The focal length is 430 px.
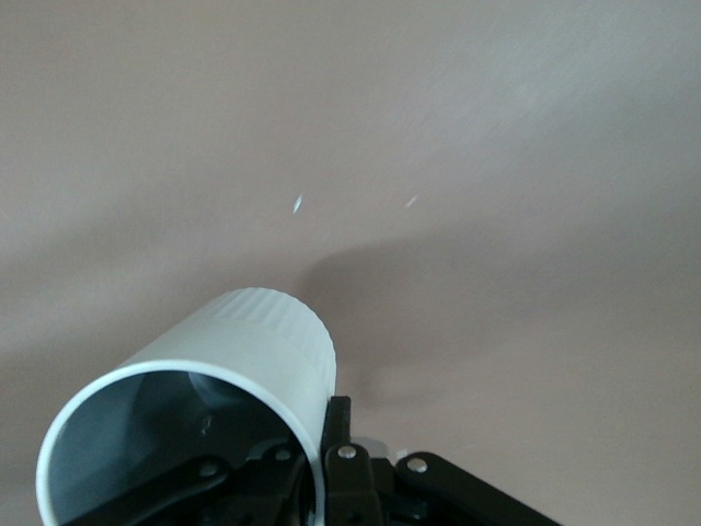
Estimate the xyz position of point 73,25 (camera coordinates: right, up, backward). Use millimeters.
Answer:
(-170, 145, -256)

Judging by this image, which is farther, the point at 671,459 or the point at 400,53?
the point at 671,459

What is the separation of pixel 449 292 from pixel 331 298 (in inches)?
3.01

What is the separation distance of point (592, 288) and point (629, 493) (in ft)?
0.492

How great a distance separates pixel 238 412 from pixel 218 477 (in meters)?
0.105

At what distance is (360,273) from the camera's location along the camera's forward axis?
27.4 cm

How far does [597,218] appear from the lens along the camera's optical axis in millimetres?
258

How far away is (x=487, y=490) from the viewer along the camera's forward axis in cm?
9.9

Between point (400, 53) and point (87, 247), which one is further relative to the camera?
point (87, 247)

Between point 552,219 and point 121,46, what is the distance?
28.5 cm

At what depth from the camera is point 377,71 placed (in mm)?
251

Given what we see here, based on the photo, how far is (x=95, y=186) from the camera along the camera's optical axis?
0.273 m

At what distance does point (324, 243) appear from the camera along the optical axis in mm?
272

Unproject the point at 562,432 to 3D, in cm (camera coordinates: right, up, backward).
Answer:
(14.2, -11.4, -28.5)

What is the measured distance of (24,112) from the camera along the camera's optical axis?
26.7 cm

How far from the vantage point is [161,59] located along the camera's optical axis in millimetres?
257

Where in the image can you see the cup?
(209, 384)

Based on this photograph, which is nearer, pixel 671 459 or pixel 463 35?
pixel 463 35
